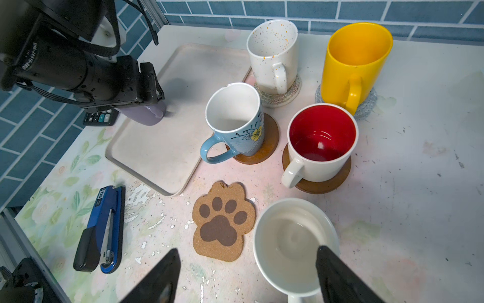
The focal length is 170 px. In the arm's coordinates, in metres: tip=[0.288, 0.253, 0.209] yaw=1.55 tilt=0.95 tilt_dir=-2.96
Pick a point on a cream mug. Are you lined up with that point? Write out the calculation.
Cream mug: pixel (285, 236)
Where the gripper would land if it went straight down: (270, 251)
Gap right in the picture ≈ 0.014 m
Gap up in the picture ≈ 0.018 m
Picture right, in the arm's axes = (cos(yaw), sin(yaw)) = (cos(1.55), sin(1.55)) = (0.021, 1.000)
Picture up, in the arm's axes = (-sin(yaw), cos(yaw)) = (-1.000, 0.021)
Move = gap right × picture right + gap up × picture up = 0.014 × (0.021, 1.000) + 0.018 × (-1.000, 0.021) = (-0.018, 0.014) m
Goal = tip + move = (0.288, 0.253) + (-0.018, 0.014) = (0.270, 0.267) m
Distance to move = √((-0.018)² + 0.014²) = 0.023 m
Lined up (within 0.02 m)? 0.023 ≥ 0.02, so no
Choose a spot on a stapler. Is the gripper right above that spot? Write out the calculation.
Stapler: pixel (102, 228)
Where the gripper would land if it went straight down: (270, 251)
Gap right in the picture ≈ -0.319 m
Gap up in the picture ≈ 0.035 m
Picture right, in the arm's axes = (cos(yaw), sin(yaw)) = (cos(1.55), sin(1.55)) = (0.021, 1.000)
Picture up, in the arm's axes = (-sin(yaw), cos(yaw)) = (-1.000, 0.021)
Move = gap right × picture right + gap up × picture up = -0.319 × (0.021, 1.000) + 0.035 × (-1.000, 0.021) = (-0.042, -0.318) m
Goal = tip + move = (0.288, 0.253) + (-0.042, -0.318) = (0.246, -0.065) m
Distance to move = √((-0.042)² + (-0.318)²) = 0.321 m
Lined up (within 0.02 m)? 0.321 ≥ 0.02, so no
